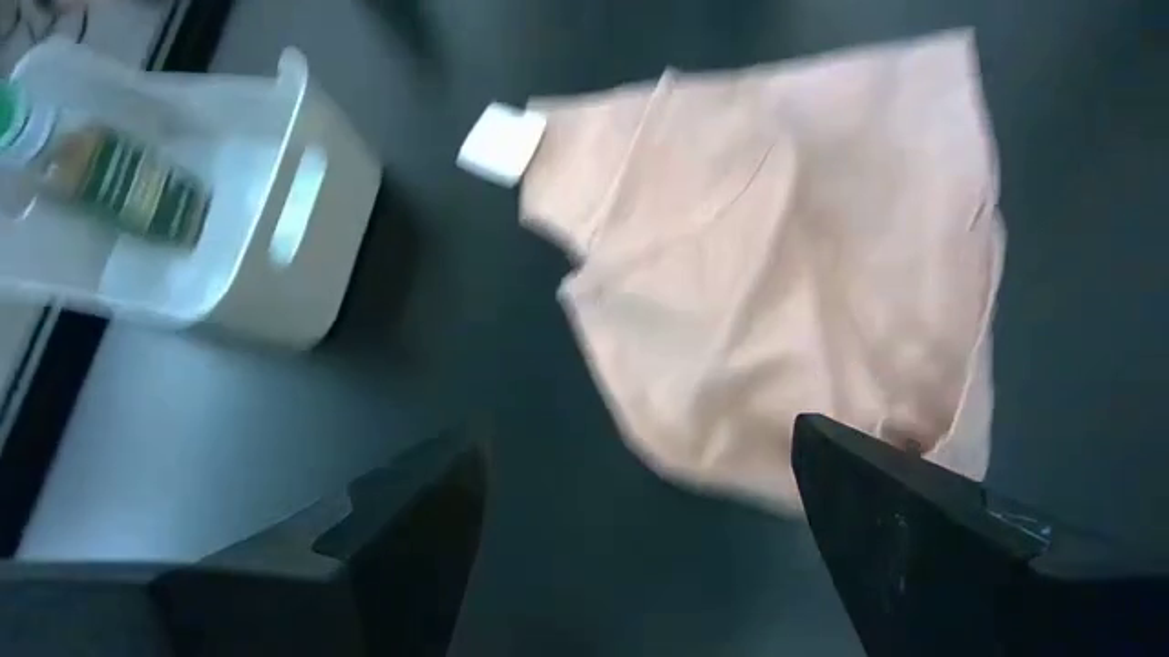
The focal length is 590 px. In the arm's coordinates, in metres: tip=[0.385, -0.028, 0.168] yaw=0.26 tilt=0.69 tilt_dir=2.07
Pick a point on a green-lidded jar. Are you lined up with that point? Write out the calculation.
Green-lidded jar: at (95, 166)
Spot straight below the gripper: (687, 490)
Gap right in the image ≈ -0.289 m
Gap up in the image ≈ 0.160 m
Image right, in the arm's axes = (cos(yaw), sin(yaw)) = (cos(0.26), sin(0.26)) = (0.966, 0.257)
Image up, in the arm's axes = (-sin(yaw), cos(yaw)) = (-0.257, 0.966)
Move = gap right × image right + gap up × image up = -0.289 × (0.966, 0.257) + 0.160 × (-0.257, 0.966) = (-0.320, 0.080) m
New position = tip + move = (0.385, -0.028) + (-0.320, 0.080) = (0.065, 0.052) m
Distance to move = √((-0.320)² + 0.080²) = 0.330 m
Lined up (within 0.02 m)? 0.330 ≥ 0.02, so no
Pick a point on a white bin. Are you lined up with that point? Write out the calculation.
White bin: at (258, 134)
Spot straight below the gripper: (687, 490)
Gap right in the image ≈ -0.248 m
Gap up in the image ≈ 0.213 m
Image right, in the arm's axes = (cos(yaw), sin(yaw)) = (cos(0.26), sin(0.26)) = (0.966, 0.257)
Image up, in the arm's axes = (-sin(yaw), cos(yaw)) = (-0.257, 0.966)
Move = gap right × image right + gap up × image up = -0.248 × (0.966, 0.257) + 0.213 × (-0.257, 0.966) = (-0.294, 0.142) m
New position = tip + move = (0.385, -0.028) + (-0.294, 0.142) = (0.091, 0.114) m
Distance to move = √((-0.294)² + 0.142²) = 0.326 m
Lined up (within 0.02 m)? 0.326 ≥ 0.02, so no
